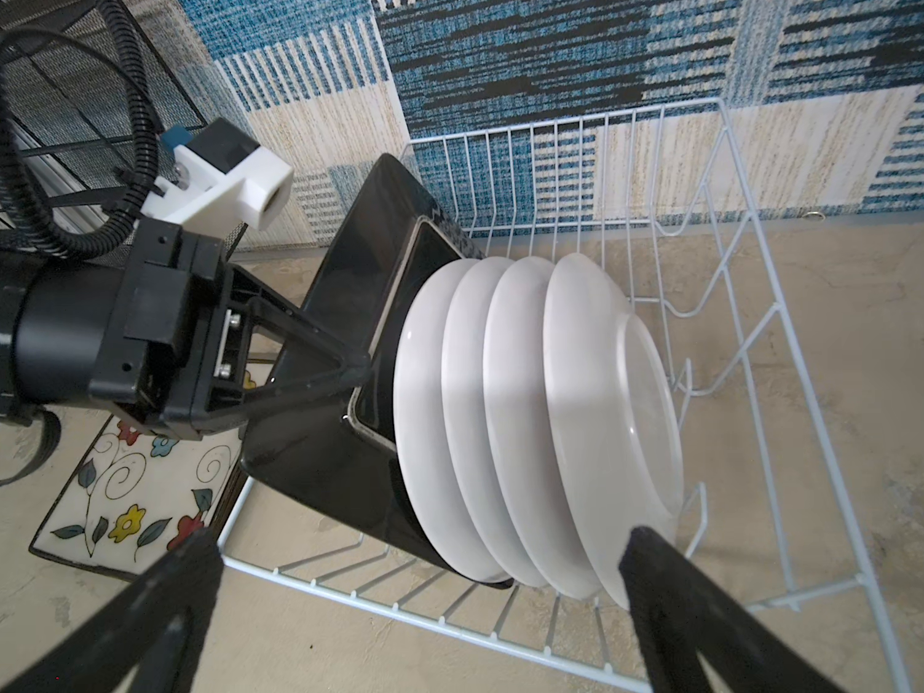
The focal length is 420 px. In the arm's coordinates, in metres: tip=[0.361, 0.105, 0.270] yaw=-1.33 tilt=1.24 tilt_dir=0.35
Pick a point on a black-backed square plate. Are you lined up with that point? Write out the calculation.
Black-backed square plate: at (350, 441)
Spot straight below the gripper: (532, 682)
Offset right in the picture ≈ -0.061 m
Offset up in the picture ≈ 0.075 m
Picture right, in the arm's axes = (cos(yaw), sin(yaw)) = (cos(-1.33), sin(-1.33)) = (0.238, -0.971)
Picture up, in the arm's axes = (-sin(yaw), cos(yaw)) = (0.971, 0.238)
Move = offset right · picture right + offset up · picture up = -0.061 · (0.238, -0.971) + 0.075 · (0.971, 0.238) = (0.058, 0.077) m
Target = tip + move = (0.361, 0.105) + (0.058, 0.077) = (0.419, 0.182) m
Distance to move = √(0.058² + 0.077²) = 0.096 m
Lined up (within 0.02 m)? 0.096 ≥ 0.02, so no
